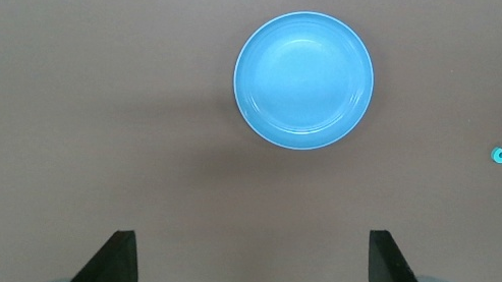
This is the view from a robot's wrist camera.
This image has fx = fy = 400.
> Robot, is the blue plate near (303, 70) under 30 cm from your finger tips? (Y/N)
N
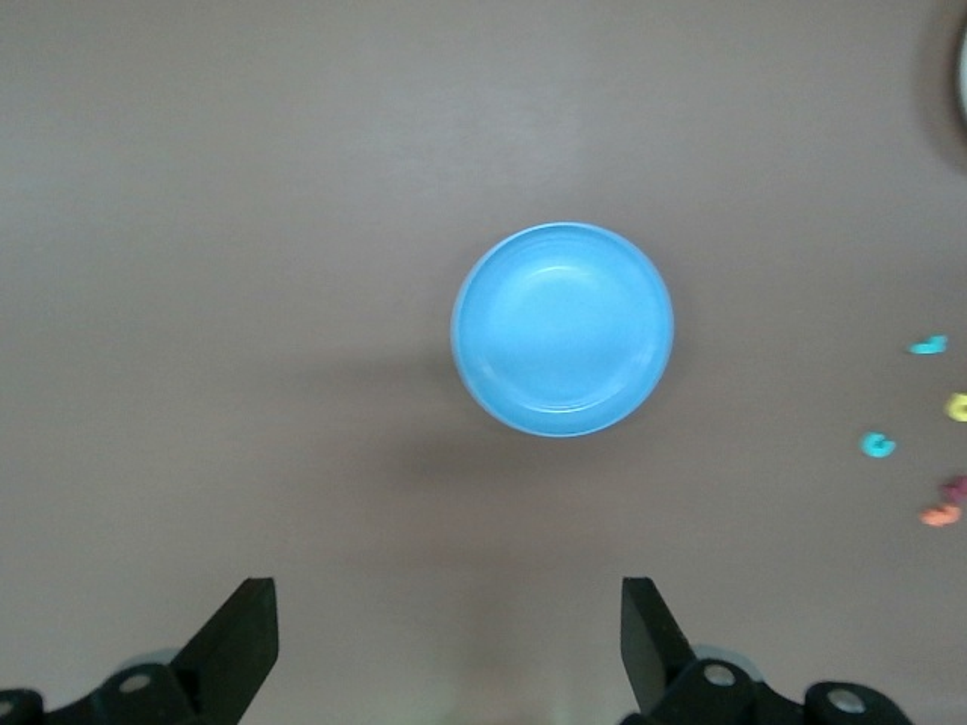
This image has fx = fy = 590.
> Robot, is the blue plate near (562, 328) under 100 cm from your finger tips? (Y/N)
Y
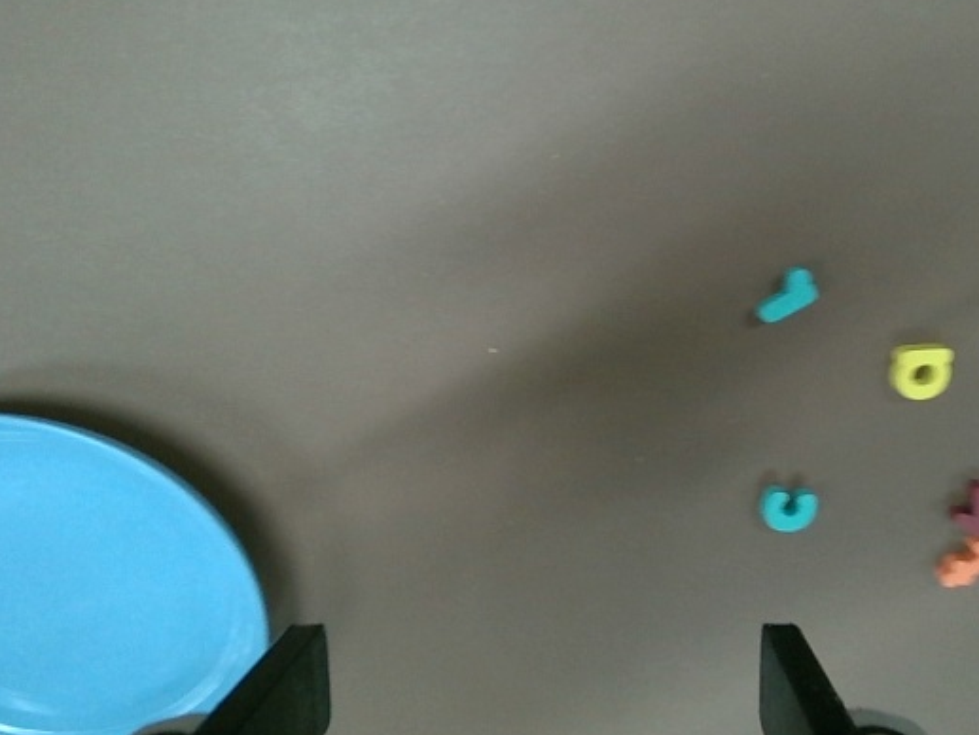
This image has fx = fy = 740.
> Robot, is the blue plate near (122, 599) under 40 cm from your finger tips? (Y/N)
Y
